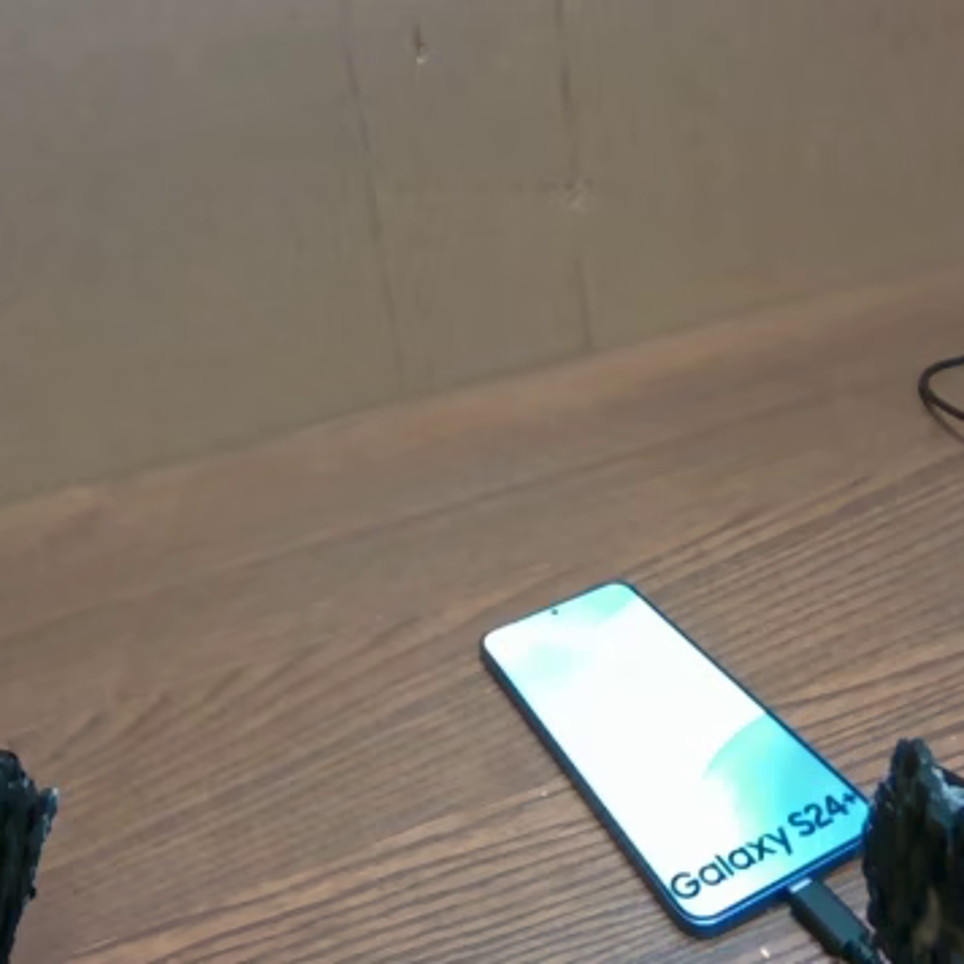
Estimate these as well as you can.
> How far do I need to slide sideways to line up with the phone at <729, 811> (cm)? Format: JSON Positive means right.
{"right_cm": 8.6}
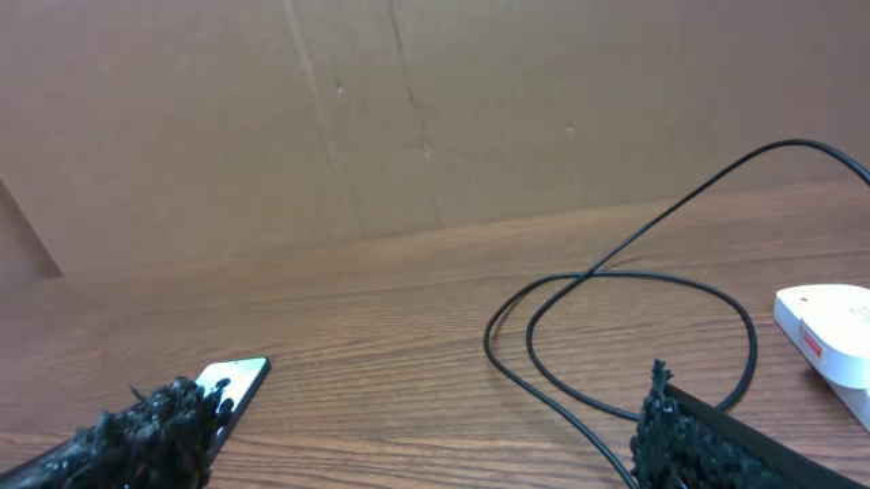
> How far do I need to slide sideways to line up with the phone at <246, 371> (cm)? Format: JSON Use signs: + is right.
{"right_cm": -18.2}
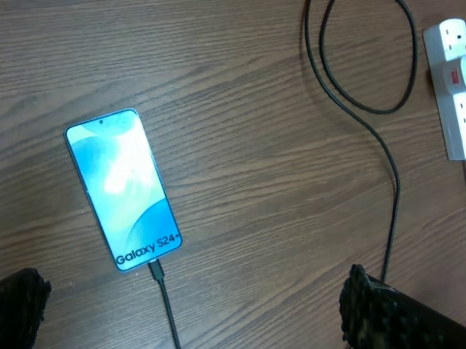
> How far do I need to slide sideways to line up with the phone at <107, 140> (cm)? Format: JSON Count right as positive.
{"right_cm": -9.1}
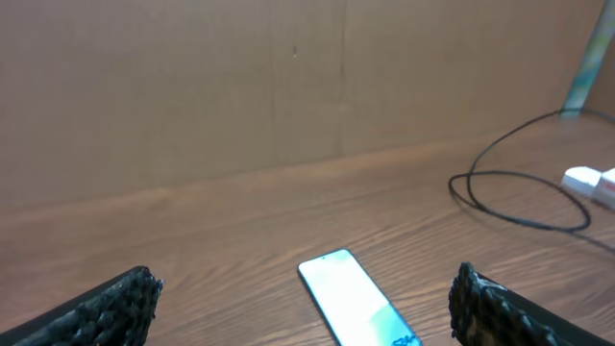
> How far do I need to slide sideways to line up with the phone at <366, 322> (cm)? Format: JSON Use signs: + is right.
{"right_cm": 6.2}
